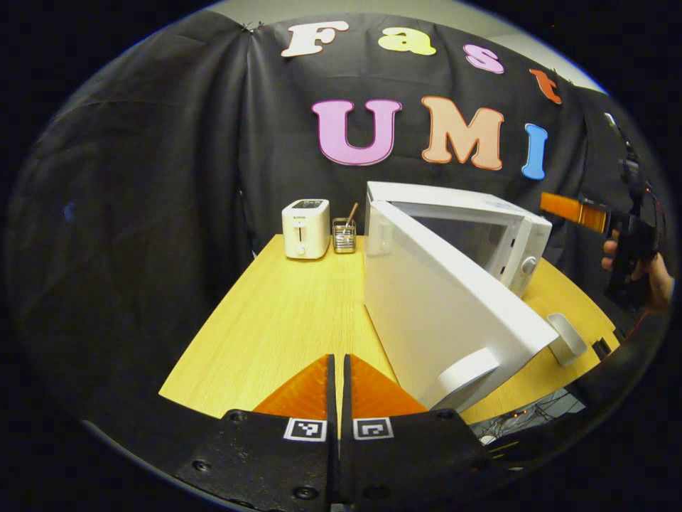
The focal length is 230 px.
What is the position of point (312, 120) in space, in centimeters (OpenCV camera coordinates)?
(-9.7, -54.4, 66.8)

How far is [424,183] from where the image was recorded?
2.424ft

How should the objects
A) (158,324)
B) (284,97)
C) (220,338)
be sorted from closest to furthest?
(220,338)
(158,324)
(284,97)

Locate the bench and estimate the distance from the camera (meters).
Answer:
[267,320], 0.408 meters

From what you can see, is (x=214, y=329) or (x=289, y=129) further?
(x=289, y=129)

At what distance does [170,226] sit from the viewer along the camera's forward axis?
1.632 ft

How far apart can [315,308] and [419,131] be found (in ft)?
2.360

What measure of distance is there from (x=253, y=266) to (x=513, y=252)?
66.3cm

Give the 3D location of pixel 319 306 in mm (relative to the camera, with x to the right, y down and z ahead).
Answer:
(-45, 119, 456)

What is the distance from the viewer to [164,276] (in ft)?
1.613

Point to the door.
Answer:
(445, 306)

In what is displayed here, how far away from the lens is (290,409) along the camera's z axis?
2.92 inches

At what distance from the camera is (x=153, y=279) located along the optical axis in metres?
0.455

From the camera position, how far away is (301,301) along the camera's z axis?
470 millimetres

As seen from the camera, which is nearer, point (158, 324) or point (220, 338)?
point (220, 338)

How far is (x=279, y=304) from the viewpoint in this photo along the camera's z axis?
45.7 cm

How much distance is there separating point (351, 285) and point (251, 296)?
234 millimetres

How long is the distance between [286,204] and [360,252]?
0.355m

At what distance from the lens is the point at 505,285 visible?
42.1 cm
